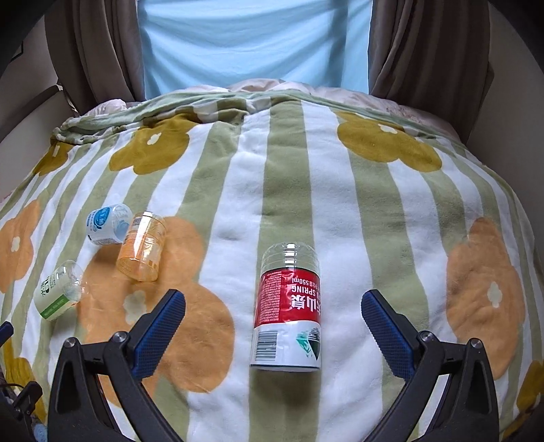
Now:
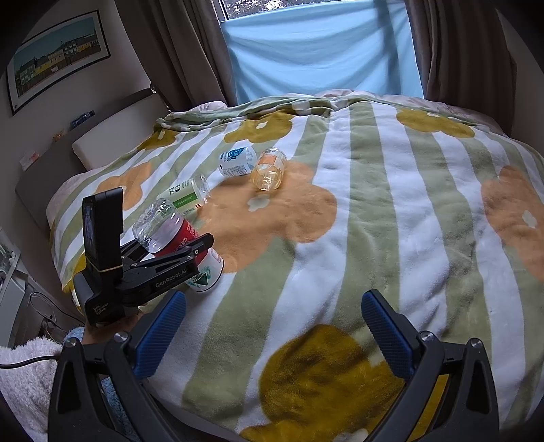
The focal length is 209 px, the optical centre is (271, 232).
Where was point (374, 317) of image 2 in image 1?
on the gripper
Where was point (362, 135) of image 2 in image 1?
[283, 168]
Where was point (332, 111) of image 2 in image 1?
[247, 114]
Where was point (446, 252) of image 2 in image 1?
[382, 395]
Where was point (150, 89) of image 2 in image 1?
[57, 86]
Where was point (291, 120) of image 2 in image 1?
[190, 132]
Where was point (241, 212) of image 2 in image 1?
[118, 323]
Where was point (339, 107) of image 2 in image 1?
[258, 109]
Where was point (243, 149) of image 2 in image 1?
[109, 211]
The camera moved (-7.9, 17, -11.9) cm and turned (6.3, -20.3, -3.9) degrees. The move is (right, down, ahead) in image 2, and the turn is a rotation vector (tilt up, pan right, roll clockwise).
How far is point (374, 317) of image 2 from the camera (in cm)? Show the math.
Same point in image 1: it moves with the camera, so can't triangulate
Depth ~ 9.5 cm
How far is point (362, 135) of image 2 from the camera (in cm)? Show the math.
Same point in image 1: (283, 168)
Lens distortion: too large to triangulate
Depth ~ 43.2 cm
